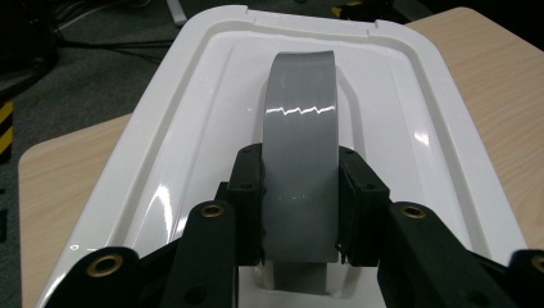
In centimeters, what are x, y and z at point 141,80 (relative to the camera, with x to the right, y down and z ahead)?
(-60.1, -34.2, 128.2)

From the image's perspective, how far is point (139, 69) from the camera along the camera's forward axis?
1316 mm

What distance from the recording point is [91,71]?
1.304 metres

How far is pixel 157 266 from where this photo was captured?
2.58 inches

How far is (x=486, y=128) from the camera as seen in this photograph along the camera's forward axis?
0.381m

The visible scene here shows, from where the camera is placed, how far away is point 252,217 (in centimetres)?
7.5

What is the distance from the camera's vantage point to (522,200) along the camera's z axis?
0.324 metres

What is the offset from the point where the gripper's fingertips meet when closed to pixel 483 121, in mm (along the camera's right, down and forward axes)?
(288, -54, 275)

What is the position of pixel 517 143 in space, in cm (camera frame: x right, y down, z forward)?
(33.0, -1.5, 37.0)

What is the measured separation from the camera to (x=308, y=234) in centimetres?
8.8

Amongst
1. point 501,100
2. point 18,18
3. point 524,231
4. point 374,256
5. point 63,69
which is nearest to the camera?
point 374,256

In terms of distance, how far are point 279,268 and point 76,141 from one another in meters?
0.362

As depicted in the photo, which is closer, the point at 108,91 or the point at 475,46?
the point at 475,46

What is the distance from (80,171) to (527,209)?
1.717 ft

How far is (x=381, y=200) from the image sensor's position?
7.3 cm

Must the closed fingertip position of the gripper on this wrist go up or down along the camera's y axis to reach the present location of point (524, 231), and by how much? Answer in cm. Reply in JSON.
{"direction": "down", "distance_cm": 7.8}

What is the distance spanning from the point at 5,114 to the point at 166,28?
0.819 m

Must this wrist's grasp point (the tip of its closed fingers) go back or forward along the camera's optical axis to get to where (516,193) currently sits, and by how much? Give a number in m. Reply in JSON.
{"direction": "forward", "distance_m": 0.216}

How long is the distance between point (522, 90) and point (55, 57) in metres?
1.730

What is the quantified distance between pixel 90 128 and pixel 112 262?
0.369 m

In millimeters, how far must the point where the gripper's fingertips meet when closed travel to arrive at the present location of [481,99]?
434

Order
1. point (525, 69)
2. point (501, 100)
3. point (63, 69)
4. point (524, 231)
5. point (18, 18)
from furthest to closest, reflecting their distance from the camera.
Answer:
point (63, 69) > point (18, 18) > point (525, 69) > point (501, 100) > point (524, 231)

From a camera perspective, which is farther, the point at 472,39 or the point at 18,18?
the point at 18,18

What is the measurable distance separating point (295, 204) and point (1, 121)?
1.529 metres

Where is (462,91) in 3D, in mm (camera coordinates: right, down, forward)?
(289, -95, 419)

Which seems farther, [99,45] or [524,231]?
[99,45]

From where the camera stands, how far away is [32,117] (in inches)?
45.20
